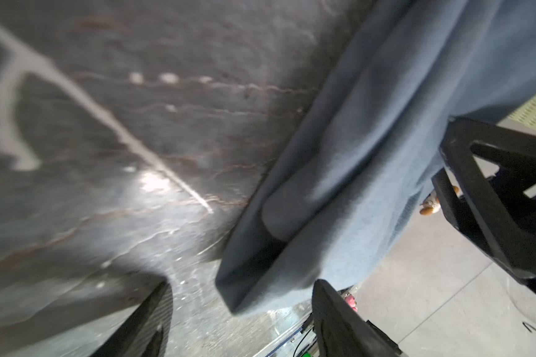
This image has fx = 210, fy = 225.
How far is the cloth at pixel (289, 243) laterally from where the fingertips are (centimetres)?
It's 2.4 centimetres to the right.
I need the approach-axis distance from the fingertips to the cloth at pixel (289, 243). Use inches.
That'd be 0.7 inches.
